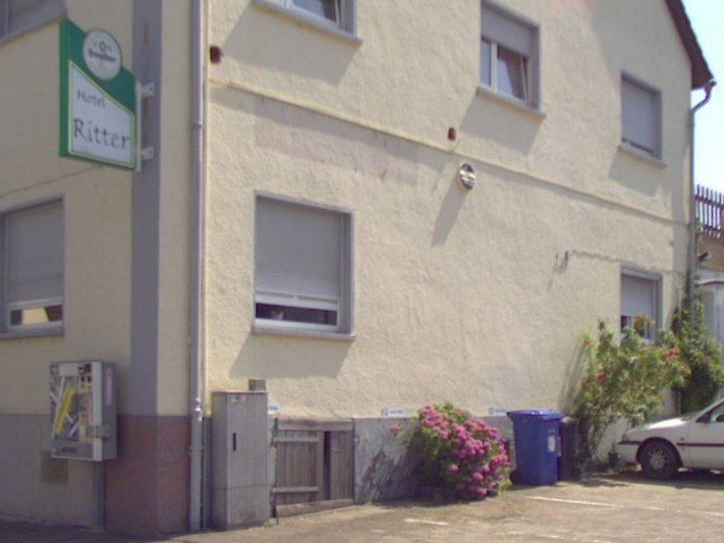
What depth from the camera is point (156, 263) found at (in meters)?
10.6

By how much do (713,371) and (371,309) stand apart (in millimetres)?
9069

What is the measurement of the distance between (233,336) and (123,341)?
1.18 meters

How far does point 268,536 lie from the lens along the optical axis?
10236 millimetres

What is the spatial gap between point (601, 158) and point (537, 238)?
2586mm

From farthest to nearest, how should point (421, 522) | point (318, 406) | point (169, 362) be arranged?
point (318, 406)
point (421, 522)
point (169, 362)

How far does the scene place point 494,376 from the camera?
14889mm

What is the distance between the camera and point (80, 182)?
1167 cm

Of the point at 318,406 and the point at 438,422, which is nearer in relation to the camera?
the point at 318,406

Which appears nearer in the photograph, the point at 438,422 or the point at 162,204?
the point at 162,204

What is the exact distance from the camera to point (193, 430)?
416 inches

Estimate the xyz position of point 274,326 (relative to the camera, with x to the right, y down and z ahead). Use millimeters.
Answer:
(-1018, 627, 11879)

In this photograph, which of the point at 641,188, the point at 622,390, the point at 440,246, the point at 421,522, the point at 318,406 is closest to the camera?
the point at 421,522

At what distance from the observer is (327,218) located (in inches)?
500

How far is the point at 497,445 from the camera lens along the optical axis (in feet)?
43.6

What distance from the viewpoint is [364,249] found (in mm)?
12948

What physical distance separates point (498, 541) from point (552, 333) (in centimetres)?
673

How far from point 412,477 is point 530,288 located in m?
3.97

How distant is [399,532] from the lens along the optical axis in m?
10.4

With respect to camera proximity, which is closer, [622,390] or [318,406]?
[318,406]

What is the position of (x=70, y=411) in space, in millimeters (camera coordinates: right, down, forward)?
(-3107, 1449, 10733)

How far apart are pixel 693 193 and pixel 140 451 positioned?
1358cm

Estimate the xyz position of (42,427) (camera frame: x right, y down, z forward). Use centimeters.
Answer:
(-376, 177, 1179)
